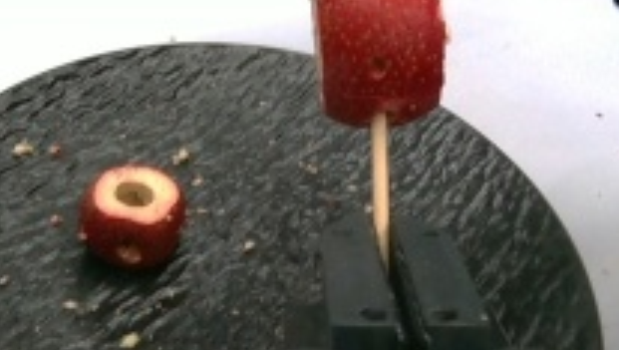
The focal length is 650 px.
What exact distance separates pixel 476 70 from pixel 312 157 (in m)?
0.133

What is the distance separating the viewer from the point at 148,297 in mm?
186

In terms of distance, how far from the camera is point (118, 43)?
0.294 m

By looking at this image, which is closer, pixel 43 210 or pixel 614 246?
pixel 43 210

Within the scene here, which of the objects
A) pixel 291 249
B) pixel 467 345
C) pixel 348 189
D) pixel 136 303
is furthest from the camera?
pixel 348 189

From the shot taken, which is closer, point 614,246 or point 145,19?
point 614,246

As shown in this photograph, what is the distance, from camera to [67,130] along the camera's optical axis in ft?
0.728

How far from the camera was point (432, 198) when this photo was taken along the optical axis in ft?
0.768

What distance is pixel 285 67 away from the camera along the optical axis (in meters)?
0.266

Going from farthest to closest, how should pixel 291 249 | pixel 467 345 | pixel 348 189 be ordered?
pixel 348 189 > pixel 291 249 > pixel 467 345

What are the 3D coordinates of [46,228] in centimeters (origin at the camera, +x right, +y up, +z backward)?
(-7.9, -1.6, -19.3)

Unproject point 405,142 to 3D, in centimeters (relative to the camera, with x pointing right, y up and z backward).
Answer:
(3.7, 1.2, -25.1)

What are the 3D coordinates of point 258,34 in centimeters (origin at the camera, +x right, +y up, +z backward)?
(-2.4, 6.7, -31.9)

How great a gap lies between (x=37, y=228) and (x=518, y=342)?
5.79 inches

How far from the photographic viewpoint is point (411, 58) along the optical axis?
0.087 metres

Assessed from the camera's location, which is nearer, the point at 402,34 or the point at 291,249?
the point at 402,34

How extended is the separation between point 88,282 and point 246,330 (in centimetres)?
4.7

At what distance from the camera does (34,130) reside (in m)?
0.216

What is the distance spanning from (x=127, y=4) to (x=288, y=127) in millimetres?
122

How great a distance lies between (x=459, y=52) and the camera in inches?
13.51

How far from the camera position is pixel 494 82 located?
0.328 meters

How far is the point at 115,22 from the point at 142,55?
2.52 inches

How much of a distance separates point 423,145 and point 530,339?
3.49 inches
